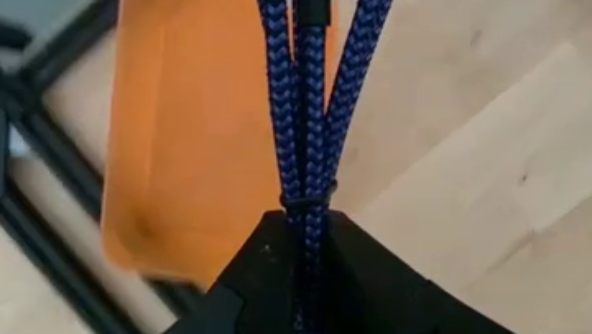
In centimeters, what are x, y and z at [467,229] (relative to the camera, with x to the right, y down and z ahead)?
(11.8, 4.3, 37.7)

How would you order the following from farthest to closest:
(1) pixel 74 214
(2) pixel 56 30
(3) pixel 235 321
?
(1) pixel 74 214, (2) pixel 56 30, (3) pixel 235 321

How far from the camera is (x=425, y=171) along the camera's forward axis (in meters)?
0.37

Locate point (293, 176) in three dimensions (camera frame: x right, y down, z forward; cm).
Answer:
(-0.1, 0.2, 9.4)

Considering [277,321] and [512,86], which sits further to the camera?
[512,86]

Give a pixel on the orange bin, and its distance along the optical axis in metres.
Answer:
(186, 125), 0.373 metres

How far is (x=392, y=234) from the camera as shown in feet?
1.24

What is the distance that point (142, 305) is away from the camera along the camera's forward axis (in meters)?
0.39

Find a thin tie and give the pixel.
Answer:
(303,194)

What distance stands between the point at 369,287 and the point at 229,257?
29.8 centimetres

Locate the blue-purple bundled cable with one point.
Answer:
(303, 41)

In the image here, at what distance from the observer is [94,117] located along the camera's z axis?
376 mm

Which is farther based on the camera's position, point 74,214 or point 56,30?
point 74,214

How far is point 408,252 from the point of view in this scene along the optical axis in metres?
0.38

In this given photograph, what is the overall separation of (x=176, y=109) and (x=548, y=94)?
0.25m

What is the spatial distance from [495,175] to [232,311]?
0.34m

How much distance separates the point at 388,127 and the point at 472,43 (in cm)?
7.9

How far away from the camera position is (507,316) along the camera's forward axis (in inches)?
15.10

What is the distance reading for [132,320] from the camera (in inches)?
15.41

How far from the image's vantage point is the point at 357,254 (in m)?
0.08
